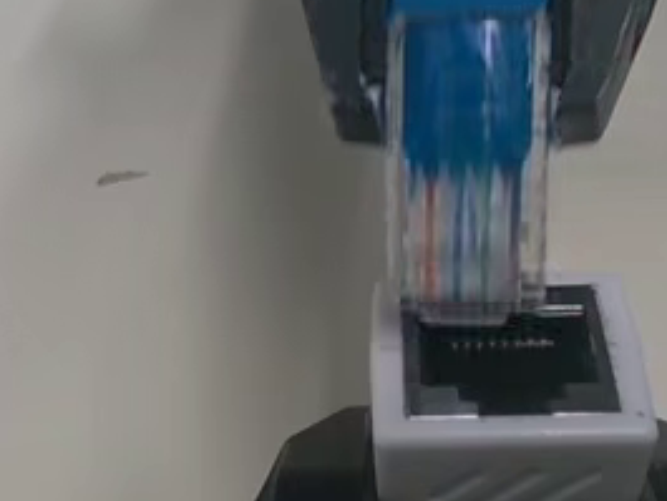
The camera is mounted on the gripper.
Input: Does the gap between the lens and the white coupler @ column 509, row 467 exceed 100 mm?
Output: Nope
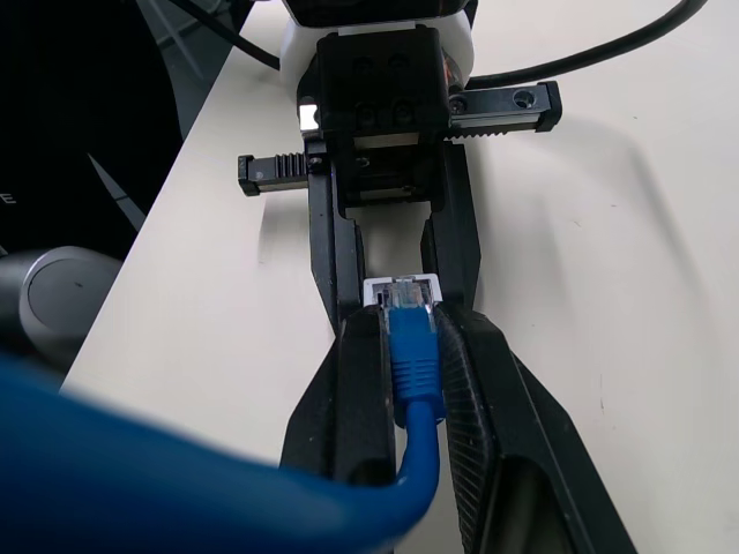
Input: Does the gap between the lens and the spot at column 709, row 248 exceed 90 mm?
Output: Yep
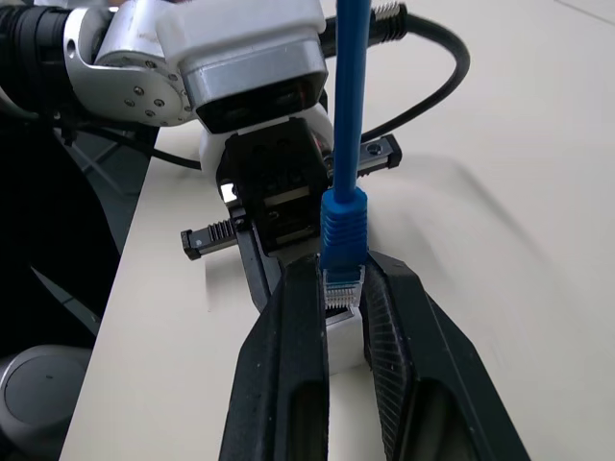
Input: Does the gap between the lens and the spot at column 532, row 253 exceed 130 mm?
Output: Yep
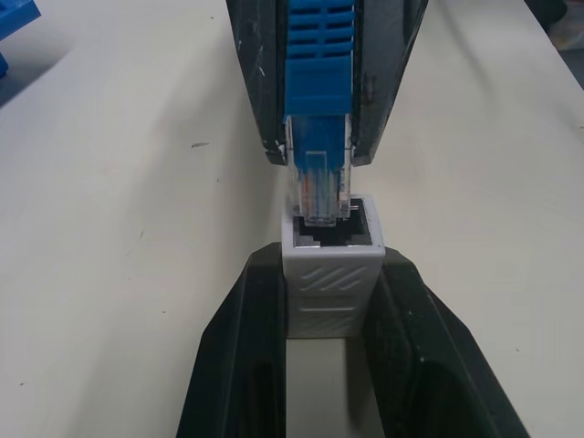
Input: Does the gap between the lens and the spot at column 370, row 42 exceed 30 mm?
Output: Yep
